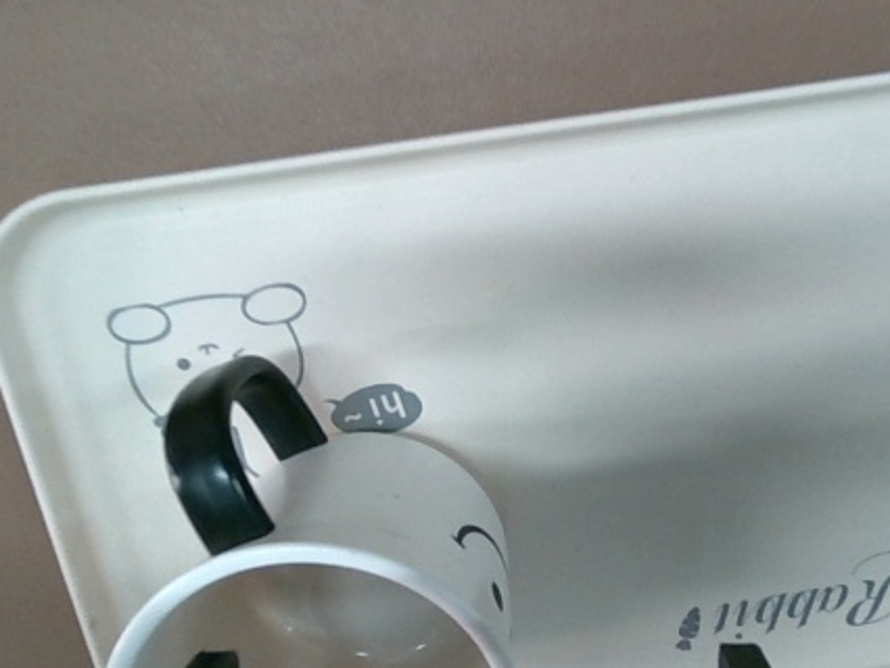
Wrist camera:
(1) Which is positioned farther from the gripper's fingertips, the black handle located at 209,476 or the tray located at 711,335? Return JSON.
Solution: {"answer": "tray"}
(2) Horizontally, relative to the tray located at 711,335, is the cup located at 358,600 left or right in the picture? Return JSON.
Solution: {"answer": "left"}
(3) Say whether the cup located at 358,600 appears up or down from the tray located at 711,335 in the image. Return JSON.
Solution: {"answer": "down"}
